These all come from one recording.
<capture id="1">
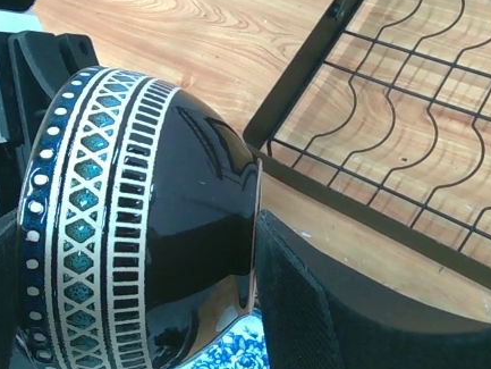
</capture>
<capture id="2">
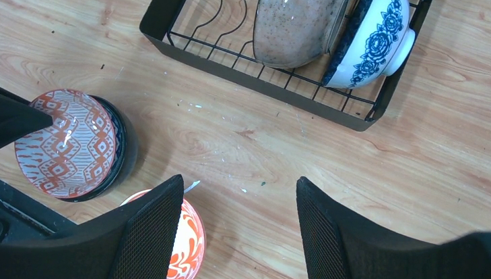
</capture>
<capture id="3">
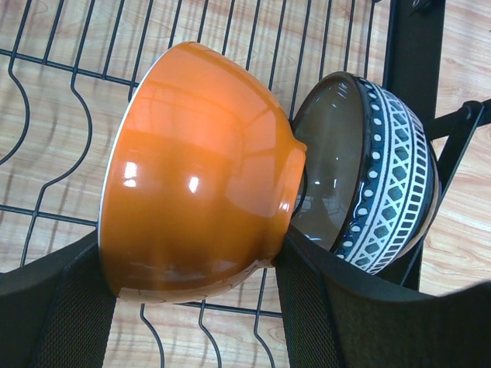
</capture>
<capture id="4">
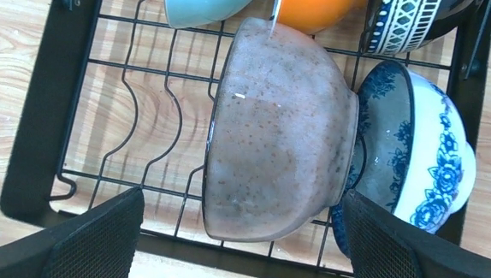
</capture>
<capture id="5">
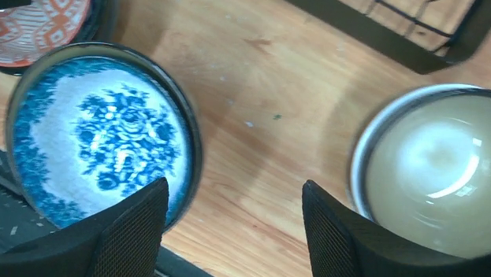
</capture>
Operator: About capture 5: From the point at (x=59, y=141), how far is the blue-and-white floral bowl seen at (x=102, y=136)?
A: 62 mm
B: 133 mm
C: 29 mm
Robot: C
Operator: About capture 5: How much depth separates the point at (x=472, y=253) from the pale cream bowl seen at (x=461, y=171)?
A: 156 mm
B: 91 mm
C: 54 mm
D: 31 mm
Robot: D
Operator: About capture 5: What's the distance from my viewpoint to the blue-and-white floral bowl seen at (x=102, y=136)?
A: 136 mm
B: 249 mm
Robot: B
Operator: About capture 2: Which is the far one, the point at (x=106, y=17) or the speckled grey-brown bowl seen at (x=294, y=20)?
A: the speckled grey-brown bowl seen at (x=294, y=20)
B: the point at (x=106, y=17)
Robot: B
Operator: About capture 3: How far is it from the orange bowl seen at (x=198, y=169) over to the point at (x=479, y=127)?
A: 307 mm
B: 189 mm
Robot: A
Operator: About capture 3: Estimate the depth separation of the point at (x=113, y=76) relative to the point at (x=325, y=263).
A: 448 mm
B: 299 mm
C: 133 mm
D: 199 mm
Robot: C
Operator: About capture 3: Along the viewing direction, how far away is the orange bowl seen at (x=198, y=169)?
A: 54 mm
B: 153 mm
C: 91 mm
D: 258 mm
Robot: C
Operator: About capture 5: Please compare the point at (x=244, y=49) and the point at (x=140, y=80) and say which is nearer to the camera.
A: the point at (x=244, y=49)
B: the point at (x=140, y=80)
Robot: B
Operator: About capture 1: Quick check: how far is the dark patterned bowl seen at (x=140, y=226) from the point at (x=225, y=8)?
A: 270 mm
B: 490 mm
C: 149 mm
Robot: B
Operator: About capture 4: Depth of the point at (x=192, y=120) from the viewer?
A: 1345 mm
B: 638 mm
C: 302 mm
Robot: C
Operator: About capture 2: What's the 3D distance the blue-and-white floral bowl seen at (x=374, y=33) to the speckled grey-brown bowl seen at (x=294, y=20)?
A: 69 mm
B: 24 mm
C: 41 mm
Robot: A
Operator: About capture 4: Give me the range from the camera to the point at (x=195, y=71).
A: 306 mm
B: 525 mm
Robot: A
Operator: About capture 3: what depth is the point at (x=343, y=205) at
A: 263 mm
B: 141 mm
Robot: B
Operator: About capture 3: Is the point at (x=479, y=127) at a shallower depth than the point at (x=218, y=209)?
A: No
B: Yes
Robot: A
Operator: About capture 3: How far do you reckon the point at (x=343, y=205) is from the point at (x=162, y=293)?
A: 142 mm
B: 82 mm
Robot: B
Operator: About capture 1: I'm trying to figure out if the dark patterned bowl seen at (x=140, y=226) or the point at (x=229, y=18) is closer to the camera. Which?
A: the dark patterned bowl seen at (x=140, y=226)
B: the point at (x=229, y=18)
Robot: A
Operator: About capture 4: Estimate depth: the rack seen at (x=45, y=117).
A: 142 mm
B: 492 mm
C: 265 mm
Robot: C
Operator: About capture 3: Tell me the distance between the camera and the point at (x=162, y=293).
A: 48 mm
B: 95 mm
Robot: B
